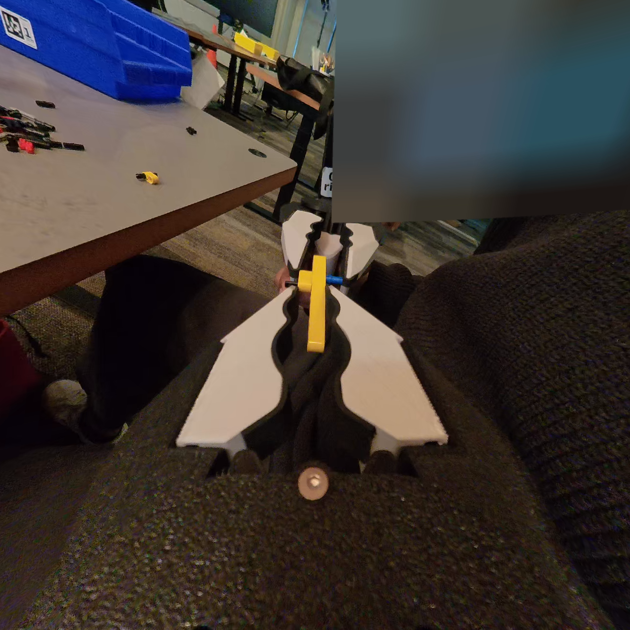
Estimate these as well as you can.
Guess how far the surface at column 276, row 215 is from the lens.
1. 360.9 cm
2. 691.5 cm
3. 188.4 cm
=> 3. 188.4 cm
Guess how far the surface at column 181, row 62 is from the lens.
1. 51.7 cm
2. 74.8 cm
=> 1. 51.7 cm
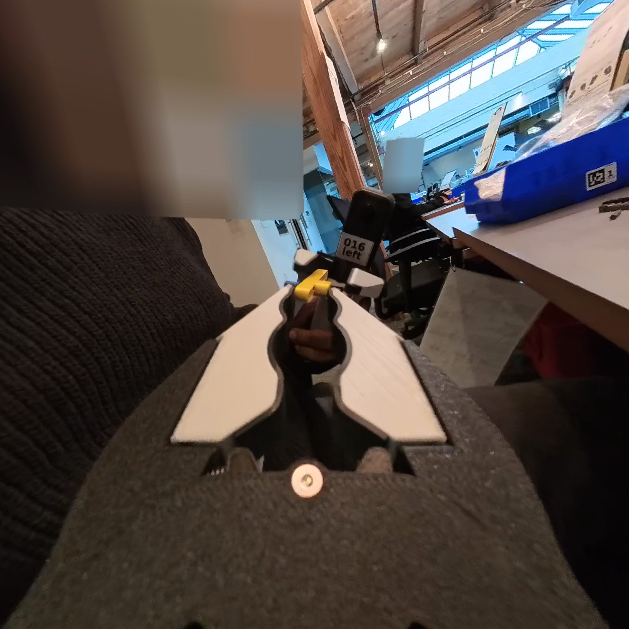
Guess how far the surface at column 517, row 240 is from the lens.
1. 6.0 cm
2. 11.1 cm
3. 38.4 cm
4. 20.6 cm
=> 3. 38.4 cm
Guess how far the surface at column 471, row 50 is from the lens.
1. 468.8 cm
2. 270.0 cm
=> 1. 468.8 cm
